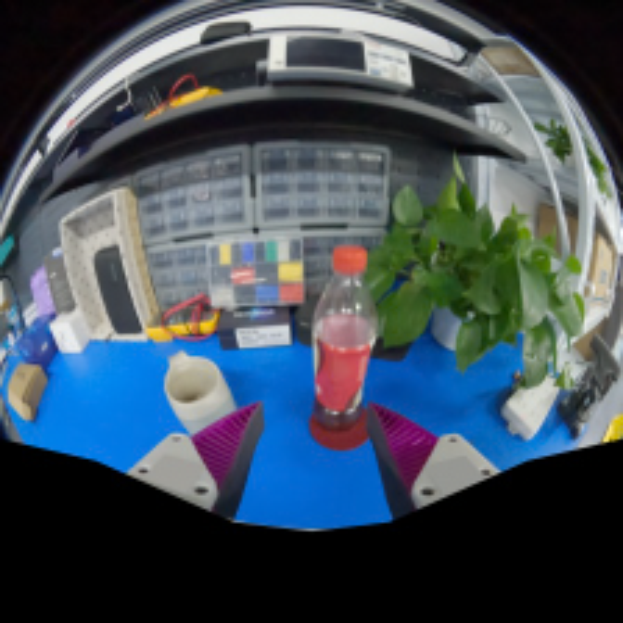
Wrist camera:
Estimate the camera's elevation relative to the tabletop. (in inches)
11.2
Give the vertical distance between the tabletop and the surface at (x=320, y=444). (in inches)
0.0
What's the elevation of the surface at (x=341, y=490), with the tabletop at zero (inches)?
0.0
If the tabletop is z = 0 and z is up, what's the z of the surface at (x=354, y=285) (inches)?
8.3
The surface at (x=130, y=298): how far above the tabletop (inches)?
4.6
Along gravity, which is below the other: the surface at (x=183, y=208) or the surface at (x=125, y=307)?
surface at (x=125, y=307)
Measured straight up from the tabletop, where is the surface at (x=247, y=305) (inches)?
2.6
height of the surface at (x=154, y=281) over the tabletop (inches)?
4.6
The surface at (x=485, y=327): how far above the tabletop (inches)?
5.2
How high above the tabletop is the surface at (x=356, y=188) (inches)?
11.1
